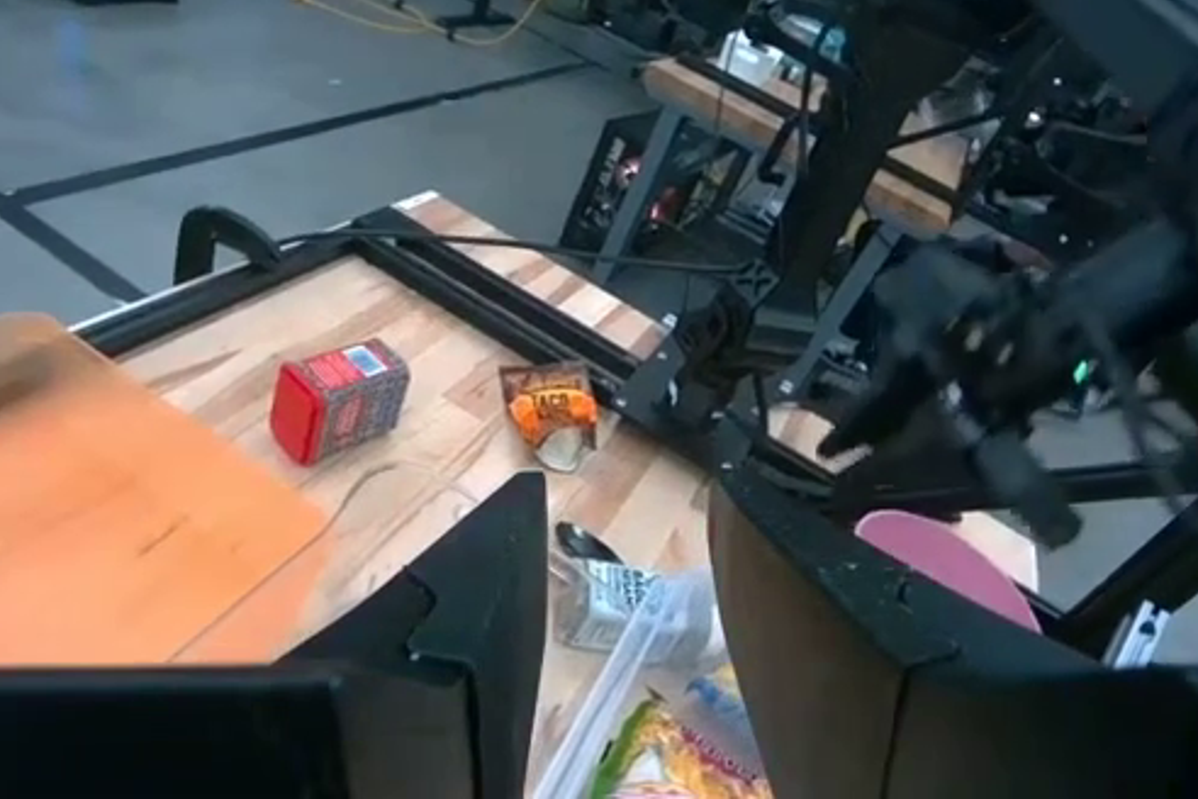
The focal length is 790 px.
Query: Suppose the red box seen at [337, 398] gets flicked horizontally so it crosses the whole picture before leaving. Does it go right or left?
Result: right
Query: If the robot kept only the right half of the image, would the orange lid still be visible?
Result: no
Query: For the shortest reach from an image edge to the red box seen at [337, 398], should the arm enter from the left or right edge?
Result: left
